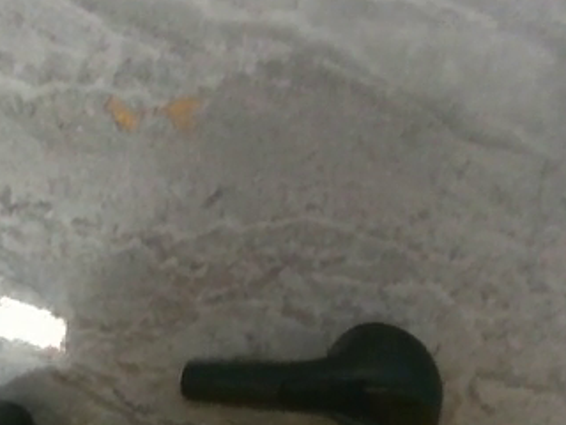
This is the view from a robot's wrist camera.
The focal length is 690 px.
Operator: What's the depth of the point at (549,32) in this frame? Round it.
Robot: 8 cm
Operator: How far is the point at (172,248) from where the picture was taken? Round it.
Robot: 9 cm
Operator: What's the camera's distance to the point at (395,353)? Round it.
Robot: 9 cm
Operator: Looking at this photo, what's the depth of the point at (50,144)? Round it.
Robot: 9 cm
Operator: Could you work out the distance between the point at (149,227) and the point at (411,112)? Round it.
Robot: 4 cm
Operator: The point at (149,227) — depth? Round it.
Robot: 9 cm
